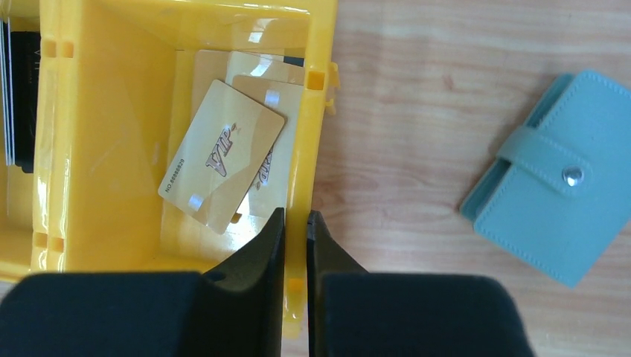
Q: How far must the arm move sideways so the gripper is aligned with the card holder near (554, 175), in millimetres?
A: right: 136
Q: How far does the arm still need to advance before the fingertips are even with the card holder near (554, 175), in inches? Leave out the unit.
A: 1.2
